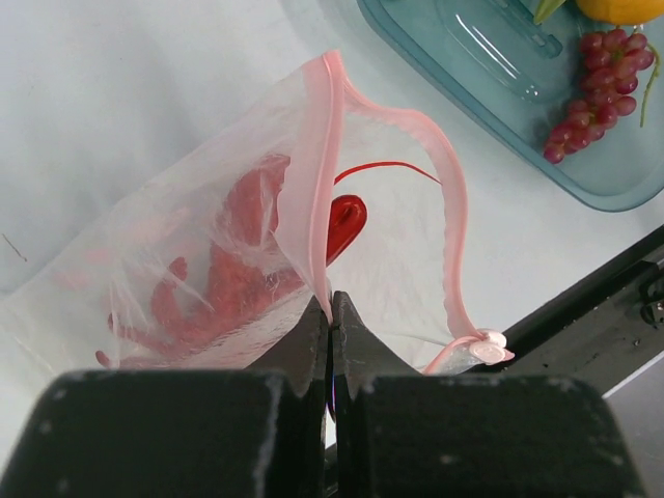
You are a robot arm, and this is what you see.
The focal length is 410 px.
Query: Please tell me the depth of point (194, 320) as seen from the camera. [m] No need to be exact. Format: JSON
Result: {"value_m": 0.33}
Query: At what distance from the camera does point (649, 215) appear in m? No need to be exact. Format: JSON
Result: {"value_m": 0.48}
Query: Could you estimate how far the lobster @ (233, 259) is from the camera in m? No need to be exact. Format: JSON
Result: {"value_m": 0.33}
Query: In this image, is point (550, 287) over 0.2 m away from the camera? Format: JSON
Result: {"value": true}
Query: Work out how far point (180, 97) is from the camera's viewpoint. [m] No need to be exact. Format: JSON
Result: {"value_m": 0.31}
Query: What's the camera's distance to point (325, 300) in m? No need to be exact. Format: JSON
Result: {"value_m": 0.13}
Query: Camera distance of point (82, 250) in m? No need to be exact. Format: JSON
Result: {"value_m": 0.32}
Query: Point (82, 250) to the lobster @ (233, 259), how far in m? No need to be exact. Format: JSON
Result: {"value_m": 0.12}
